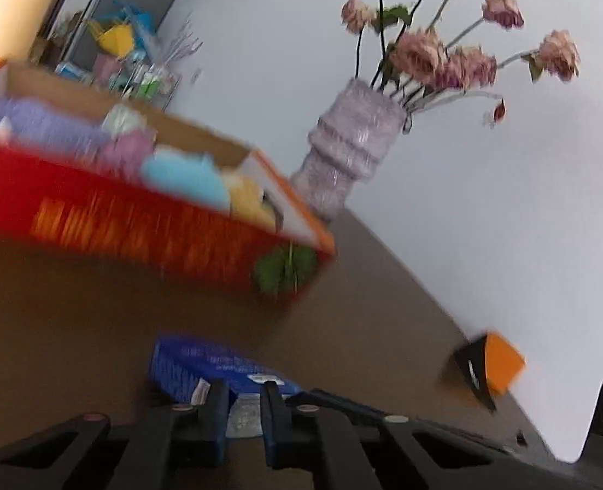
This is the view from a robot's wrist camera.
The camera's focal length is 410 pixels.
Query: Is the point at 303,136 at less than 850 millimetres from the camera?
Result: No
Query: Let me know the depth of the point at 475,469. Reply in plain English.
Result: The camera is 66 millimetres from the point at 475,469.
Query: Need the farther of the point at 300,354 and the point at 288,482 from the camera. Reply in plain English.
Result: Looks like the point at 300,354.
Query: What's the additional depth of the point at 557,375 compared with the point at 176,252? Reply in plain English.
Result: Something like 264 millimetres.
